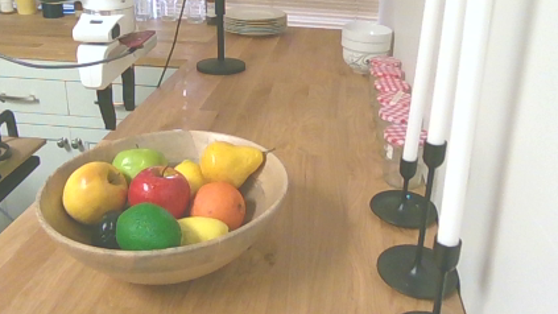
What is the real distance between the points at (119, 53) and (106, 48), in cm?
7.2
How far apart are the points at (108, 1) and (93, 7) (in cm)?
2.9
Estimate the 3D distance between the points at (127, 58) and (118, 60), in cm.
4.1
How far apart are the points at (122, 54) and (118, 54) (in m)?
0.02
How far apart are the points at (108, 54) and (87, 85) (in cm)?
6.5
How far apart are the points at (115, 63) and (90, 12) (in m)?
0.10
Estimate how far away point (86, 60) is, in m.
0.85
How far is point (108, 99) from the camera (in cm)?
91.6
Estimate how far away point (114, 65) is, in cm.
90.9
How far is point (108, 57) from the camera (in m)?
0.89
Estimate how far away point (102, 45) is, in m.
0.86
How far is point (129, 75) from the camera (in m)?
1.00
